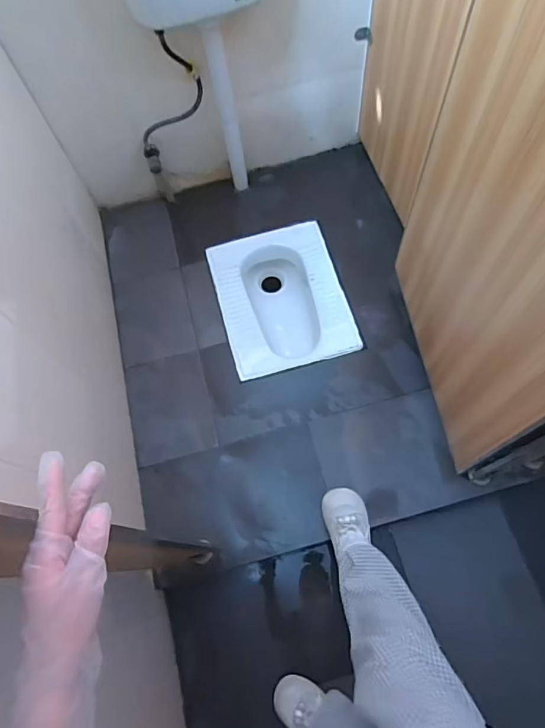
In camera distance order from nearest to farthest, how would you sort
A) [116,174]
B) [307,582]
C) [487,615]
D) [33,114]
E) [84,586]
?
[84,586], [33,114], [487,615], [116,174], [307,582]

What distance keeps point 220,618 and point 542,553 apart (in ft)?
3.45

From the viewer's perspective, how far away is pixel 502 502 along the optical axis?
3.825 ft

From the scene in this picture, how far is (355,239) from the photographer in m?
1.70

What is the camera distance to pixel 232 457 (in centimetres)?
119.0

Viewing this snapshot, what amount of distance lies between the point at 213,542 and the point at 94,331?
571 mm

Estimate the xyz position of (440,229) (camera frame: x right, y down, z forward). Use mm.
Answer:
(341, -273, 950)

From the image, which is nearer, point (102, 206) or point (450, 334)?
point (450, 334)

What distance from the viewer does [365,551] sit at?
3.170ft

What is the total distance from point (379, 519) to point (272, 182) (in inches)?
42.63

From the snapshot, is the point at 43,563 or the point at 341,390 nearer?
the point at 43,563

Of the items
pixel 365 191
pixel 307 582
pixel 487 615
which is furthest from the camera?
pixel 307 582

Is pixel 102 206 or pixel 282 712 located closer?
pixel 282 712

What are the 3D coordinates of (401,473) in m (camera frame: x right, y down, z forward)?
(0.327, 0.279, 1.187)

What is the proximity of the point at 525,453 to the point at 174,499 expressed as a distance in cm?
85.9

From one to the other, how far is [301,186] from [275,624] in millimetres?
1721

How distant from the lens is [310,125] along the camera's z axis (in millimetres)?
1407

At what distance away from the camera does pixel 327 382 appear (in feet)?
4.15

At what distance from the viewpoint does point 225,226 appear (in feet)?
5.09

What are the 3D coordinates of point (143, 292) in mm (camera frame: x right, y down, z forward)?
(-381, -212, 1375)

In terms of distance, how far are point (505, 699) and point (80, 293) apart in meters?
1.41

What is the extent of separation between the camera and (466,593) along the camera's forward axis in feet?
4.09

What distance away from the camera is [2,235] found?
774 millimetres
